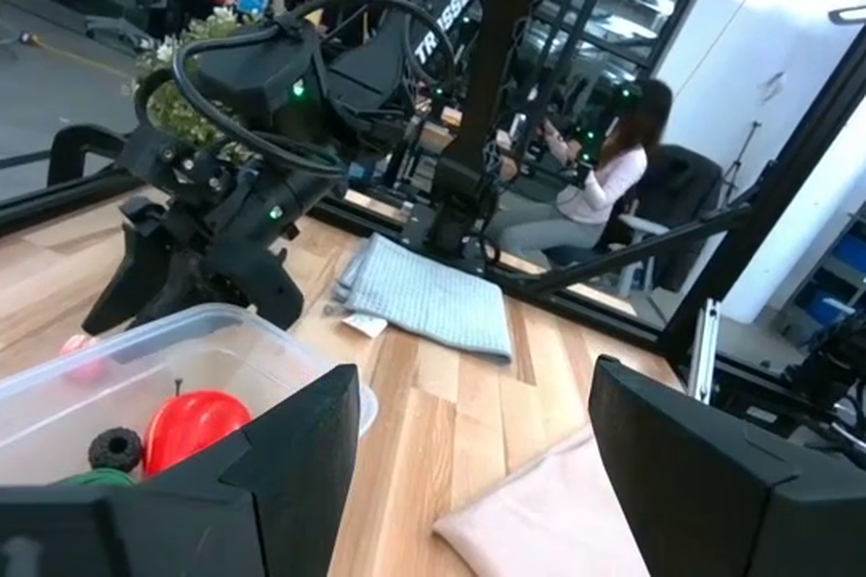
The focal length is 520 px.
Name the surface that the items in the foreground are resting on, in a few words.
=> A light wooden tabletop
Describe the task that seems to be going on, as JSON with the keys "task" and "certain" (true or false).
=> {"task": "robot arms handling items in a plastic bin or cloths on a table", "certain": false}
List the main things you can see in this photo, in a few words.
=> Robot arm, clear plastic bin, red apple-like object, folded cloths, seated person
distance gripper fingertips→the point at (194, 425)? Use cm.
=> 19.2 centimetres
